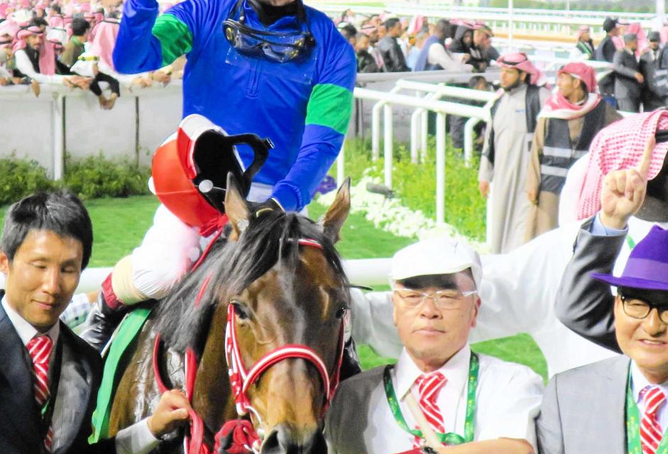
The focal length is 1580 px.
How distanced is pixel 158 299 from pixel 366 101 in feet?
49.4

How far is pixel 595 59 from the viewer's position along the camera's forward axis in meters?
19.7

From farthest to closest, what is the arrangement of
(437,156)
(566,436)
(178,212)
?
(437,156), (178,212), (566,436)

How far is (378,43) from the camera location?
2182 centimetres

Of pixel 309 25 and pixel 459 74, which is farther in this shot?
pixel 459 74

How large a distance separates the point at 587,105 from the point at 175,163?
7.65 meters

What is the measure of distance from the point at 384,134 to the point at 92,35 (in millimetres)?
3712

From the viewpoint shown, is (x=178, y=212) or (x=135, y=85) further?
(x=135, y=85)

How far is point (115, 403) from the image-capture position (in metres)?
3.74

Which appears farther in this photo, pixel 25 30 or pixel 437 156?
pixel 25 30

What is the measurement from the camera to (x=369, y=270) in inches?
179

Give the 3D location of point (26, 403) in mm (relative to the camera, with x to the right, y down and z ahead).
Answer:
(-618, 356, 3195)

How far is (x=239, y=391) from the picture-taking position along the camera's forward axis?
3.08 m

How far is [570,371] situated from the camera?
3070 millimetres

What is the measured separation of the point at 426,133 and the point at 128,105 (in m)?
3.25

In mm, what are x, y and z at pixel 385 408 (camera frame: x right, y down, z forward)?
(103, 363, 3143)

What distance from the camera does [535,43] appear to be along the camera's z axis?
27.0 m

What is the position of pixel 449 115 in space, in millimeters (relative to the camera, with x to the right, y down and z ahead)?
(1354, -1313, 18533)

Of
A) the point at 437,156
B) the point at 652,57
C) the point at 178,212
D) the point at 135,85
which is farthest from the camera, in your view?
the point at 652,57

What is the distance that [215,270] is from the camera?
331 cm

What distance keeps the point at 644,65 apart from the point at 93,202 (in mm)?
5696

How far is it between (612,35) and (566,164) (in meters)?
11.5

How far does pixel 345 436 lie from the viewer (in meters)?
3.20
